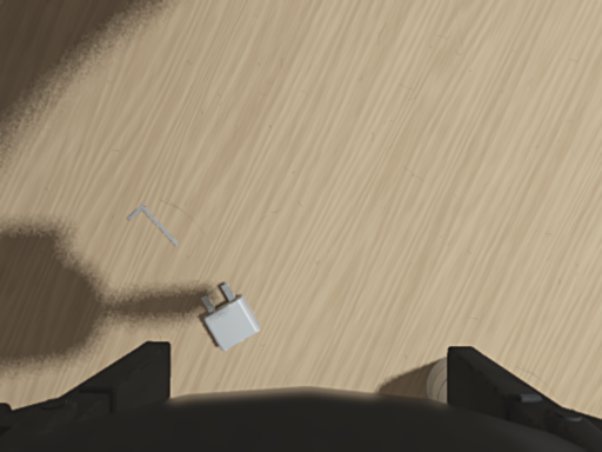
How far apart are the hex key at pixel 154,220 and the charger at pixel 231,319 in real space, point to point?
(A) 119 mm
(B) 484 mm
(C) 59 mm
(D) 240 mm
(A) 119 mm
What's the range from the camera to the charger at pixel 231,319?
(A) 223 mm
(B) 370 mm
(B) 370 mm
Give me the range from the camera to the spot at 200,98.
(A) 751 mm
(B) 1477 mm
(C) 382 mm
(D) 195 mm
(C) 382 mm
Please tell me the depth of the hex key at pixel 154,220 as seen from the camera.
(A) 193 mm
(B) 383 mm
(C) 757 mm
(B) 383 mm
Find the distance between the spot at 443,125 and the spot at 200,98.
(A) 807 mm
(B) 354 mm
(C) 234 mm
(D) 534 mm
(C) 234 mm
